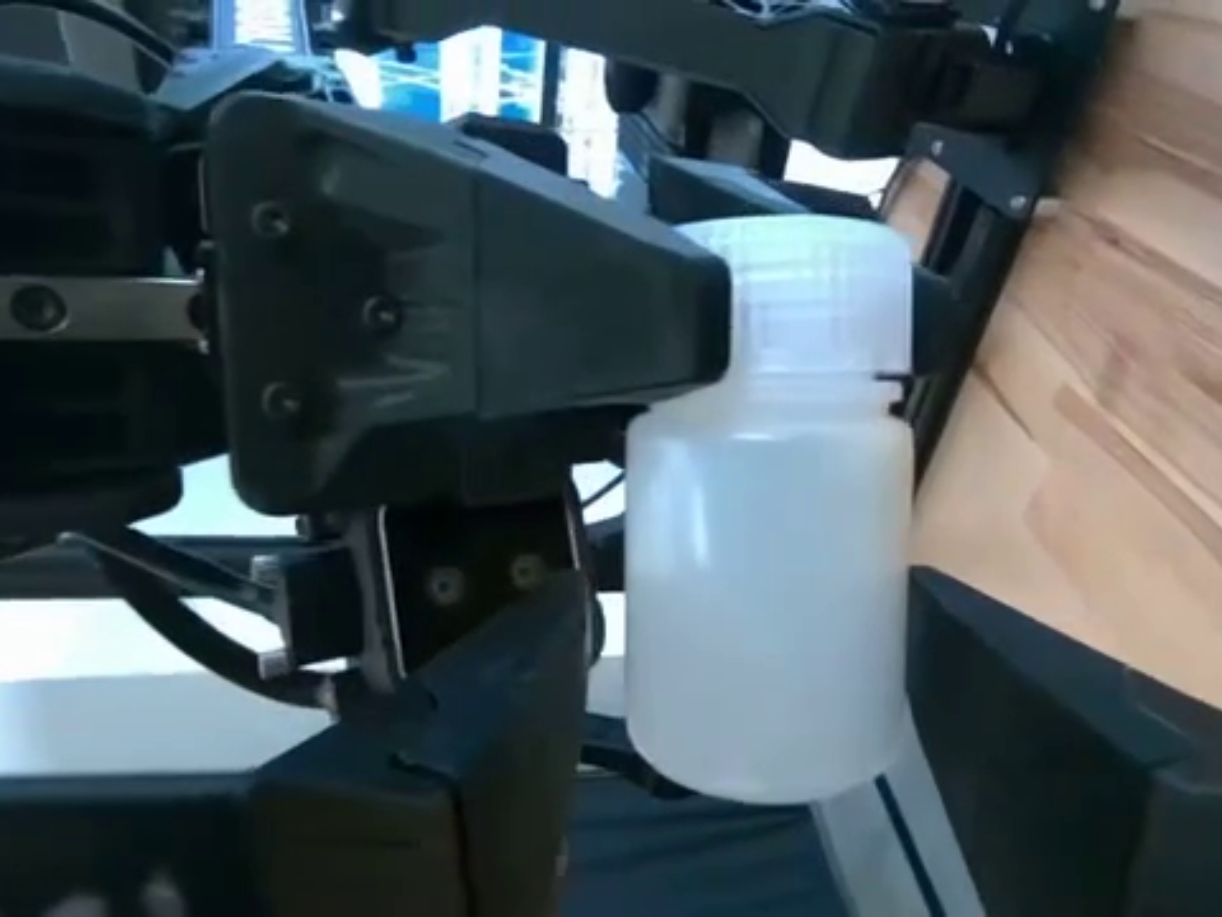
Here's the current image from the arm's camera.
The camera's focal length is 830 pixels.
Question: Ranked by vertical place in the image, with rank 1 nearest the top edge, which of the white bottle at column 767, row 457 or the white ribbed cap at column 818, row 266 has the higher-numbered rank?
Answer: The white bottle.

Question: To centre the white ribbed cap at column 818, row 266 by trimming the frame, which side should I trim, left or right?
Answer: Left.

